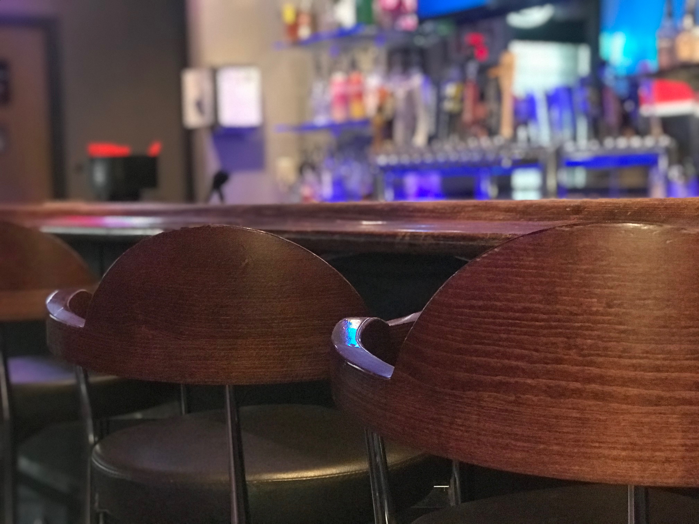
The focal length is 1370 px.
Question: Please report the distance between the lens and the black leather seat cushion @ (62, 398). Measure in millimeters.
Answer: 2965 mm

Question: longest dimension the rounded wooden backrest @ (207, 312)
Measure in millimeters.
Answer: 543 mm

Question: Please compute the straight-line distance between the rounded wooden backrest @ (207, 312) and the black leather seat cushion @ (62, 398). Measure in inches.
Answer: 28.4 in

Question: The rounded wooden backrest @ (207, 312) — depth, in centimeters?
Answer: 238.3 cm

